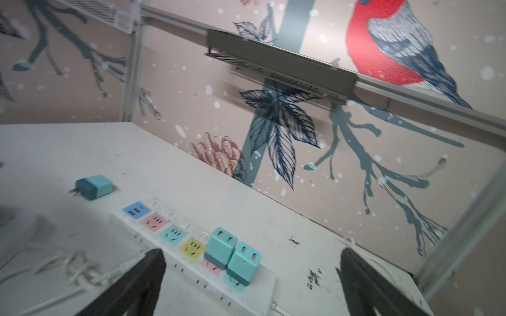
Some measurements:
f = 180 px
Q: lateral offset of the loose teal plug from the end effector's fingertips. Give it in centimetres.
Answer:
left: 30.0
